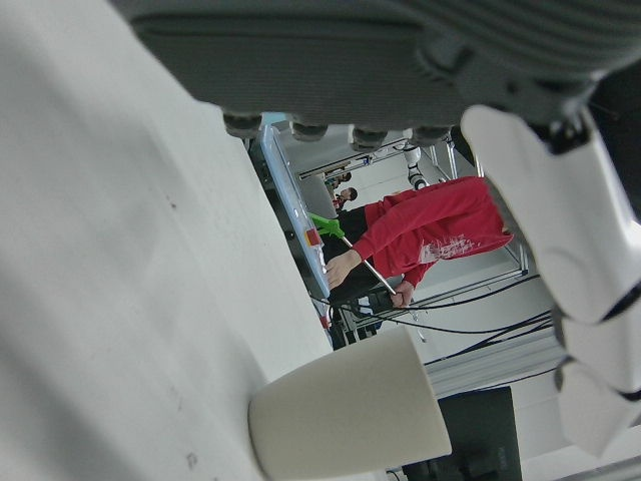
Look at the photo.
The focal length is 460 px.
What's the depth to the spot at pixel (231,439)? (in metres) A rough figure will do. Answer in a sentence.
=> In camera coordinates, the spot at pixel (231,439) has a depth of 0.24 metres.
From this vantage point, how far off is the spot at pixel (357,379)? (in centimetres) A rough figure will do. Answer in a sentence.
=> Relative to the camera, the spot at pixel (357,379) sits at a depth of 25 centimetres.
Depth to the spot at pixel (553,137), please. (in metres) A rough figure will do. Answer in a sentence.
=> Looking through the camera, the spot at pixel (553,137) is about 0.07 metres away.
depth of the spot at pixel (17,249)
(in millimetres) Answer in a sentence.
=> The spot at pixel (17,249) sits 135 millimetres from the camera.
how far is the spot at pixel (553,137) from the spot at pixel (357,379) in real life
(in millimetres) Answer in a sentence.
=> Measured in 3D, the distance from the spot at pixel (357,379) to the spot at pixel (553,137) is 204 millimetres.
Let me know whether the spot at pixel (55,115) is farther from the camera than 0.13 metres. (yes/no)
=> yes
